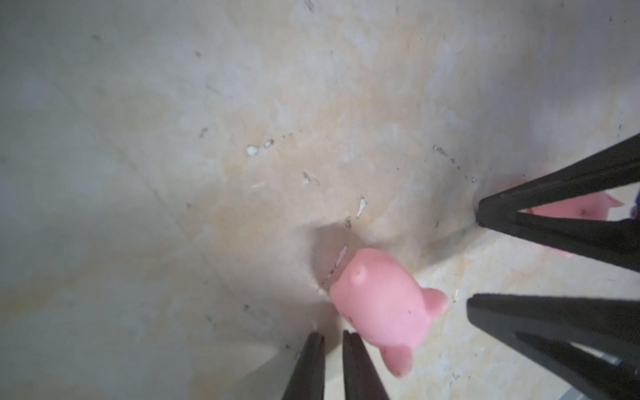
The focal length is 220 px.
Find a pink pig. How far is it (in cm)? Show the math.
Position in the image: (390, 309)
Edge pixels: (338, 278), (424, 337)
Size in pixels = √((424 - 338)² + (337 - 278)²) = 104 px
Real size ≈ 3.6 cm
Distance = focal length × real size / size in pixels = 220 × 3.6 / 104 = 7.6 cm
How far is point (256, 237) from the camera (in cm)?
7.9
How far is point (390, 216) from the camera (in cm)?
10.0
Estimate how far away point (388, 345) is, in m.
0.076
